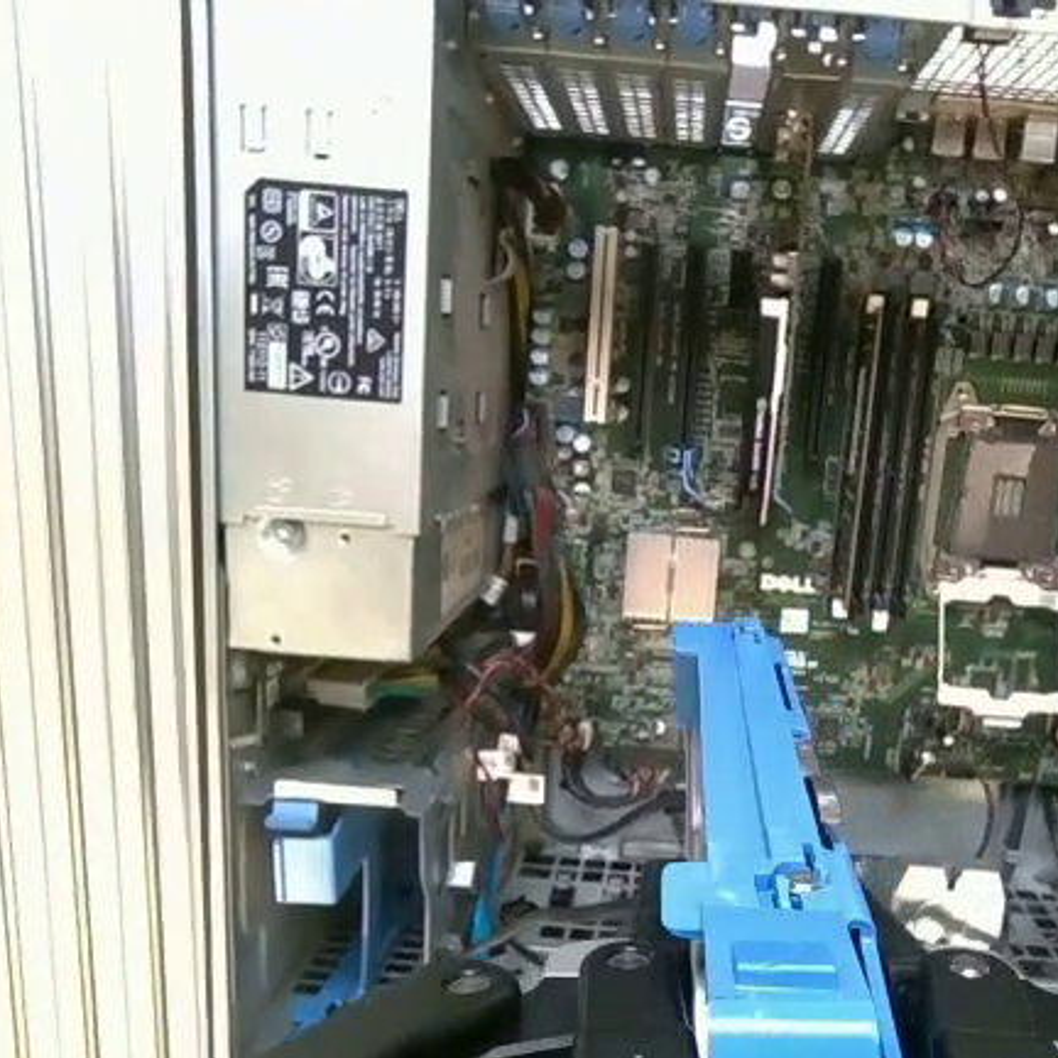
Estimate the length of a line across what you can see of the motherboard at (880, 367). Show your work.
Actual span ≈ 29.8 cm
Edges: (857, 769), (894, 145)
Apparent span = √((894 − 857)² + (769 − 145)²) = 625 px
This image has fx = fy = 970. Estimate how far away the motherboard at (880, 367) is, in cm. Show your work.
Depth = focal length × actual span / apparent span = 970 × 29.8 / 625 = 46.2 cm
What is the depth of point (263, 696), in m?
0.361
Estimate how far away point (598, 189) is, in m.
0.440
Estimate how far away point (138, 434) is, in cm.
50.5
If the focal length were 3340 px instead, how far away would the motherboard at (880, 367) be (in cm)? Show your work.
Depth = focal length × actual span / apparent span = 3340 × 29.8 / 625 = 159.3 cm
